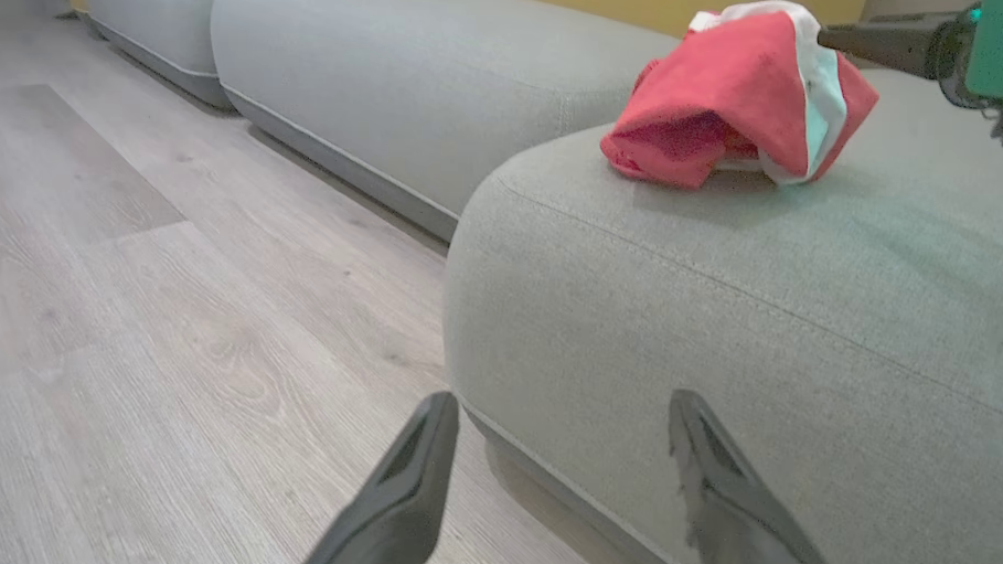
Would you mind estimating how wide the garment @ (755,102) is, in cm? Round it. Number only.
14

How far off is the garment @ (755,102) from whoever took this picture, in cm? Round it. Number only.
35

